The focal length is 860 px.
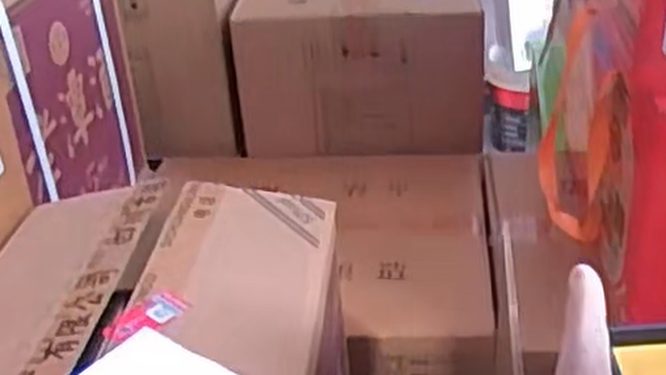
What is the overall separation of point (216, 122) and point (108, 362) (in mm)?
696

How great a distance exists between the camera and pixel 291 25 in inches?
42.34

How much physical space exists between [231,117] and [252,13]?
0.474 feet

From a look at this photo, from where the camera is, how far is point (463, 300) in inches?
33.49

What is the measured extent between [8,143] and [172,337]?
0.859 feet

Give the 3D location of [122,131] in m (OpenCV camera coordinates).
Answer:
(-0.246, -0.066, 1.036)

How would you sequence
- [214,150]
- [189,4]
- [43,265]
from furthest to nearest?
[214,150] → [189,4] → [43,265]

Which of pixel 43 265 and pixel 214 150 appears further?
pixel 214 150

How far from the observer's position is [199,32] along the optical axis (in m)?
1.094

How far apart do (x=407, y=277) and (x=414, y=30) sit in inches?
13.82

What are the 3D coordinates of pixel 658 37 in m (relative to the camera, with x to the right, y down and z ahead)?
(0.241, -0.111, 0.618)

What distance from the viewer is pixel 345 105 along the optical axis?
1116 mm

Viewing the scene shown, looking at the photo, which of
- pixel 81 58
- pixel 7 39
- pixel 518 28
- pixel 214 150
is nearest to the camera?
pixel 7 39

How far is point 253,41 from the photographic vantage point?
1.091 meters

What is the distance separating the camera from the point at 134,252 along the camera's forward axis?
595 mm

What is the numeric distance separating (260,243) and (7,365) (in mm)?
176

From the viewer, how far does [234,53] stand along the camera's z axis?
1105mm

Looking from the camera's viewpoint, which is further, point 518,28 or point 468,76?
point 518,28

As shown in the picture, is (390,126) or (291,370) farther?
(390,126)

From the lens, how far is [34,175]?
0.815 meters

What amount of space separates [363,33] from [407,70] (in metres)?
0.074

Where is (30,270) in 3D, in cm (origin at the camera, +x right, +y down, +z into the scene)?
(-20.0, 5.5, 59.5)

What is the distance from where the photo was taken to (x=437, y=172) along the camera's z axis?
42.51 inches
